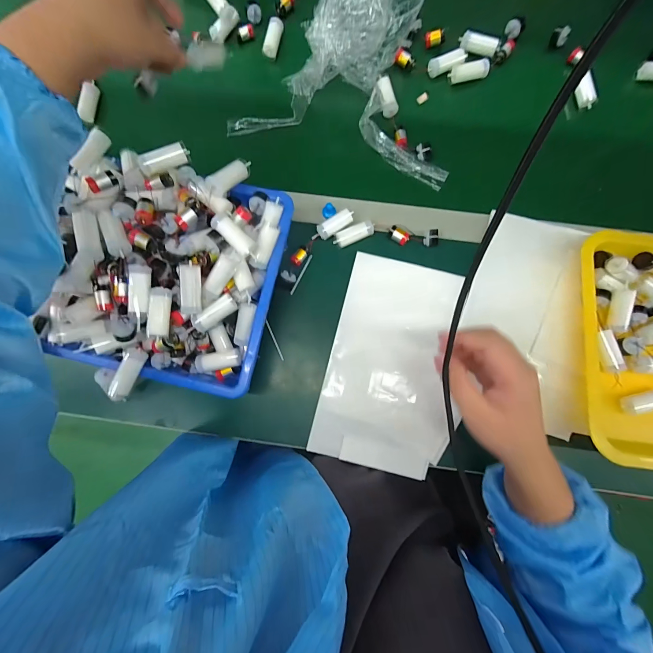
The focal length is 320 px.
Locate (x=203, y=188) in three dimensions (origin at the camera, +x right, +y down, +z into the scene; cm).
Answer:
(-13.2, -14.8, 33.9)

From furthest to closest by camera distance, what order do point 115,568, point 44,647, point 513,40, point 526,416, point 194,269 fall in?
point 513,40 → point 194,269 → point 526,416 → point 115,568 → point 44,647

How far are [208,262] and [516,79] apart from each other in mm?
625

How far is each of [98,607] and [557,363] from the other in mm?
462

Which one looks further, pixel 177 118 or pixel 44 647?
pixel 177 118

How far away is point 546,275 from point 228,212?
0.39 m

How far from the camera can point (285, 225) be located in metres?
0.37

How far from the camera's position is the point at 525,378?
281 millimetres

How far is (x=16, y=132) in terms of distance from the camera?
201 mm

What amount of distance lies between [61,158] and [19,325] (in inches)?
5.55

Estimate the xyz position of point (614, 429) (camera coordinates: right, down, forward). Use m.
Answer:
(0.313, 0.113, 0.346)

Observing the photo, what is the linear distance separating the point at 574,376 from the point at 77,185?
603 mm

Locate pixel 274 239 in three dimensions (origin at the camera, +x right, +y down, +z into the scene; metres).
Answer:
(-0.059, -0.098, 0.359)

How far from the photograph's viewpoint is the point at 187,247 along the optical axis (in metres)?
0.33

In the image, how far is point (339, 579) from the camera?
18.4 cm

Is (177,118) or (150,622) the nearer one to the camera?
(150,622)

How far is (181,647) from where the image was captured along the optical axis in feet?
0.45

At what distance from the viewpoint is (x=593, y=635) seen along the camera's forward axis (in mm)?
278

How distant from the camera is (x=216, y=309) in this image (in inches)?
13.26

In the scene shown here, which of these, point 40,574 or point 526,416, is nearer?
point 40,574

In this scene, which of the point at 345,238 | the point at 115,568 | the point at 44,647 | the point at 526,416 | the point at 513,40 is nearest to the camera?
the point at 44,647

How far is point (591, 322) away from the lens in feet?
1.16

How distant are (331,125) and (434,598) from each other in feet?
2.08
